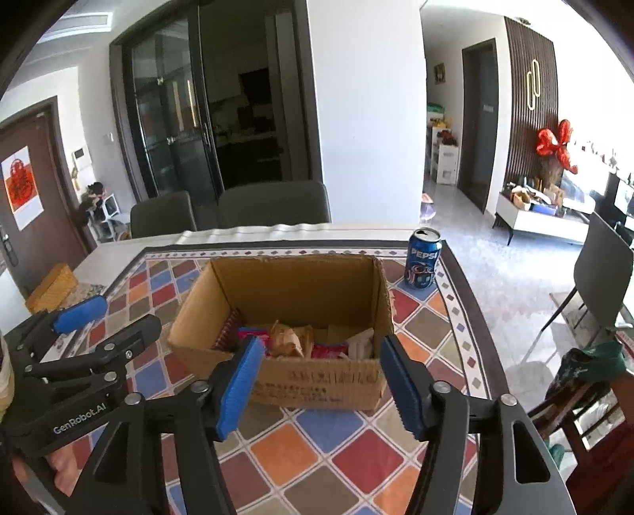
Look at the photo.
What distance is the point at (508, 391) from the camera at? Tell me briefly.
Roughly 25.6cm.

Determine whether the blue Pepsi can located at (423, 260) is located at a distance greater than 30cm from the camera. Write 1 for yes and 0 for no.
1

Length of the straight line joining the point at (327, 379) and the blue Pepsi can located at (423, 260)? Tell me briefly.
approx 29.1cm

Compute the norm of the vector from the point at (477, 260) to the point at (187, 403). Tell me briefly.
Just about 206.2cm.

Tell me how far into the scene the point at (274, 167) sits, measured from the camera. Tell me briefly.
314.6cm or so.

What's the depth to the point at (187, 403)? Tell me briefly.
Its depth is about 6.8cm.

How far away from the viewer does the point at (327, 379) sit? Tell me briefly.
About 21.5cm.

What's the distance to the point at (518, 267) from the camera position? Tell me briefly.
About 155.4cm.

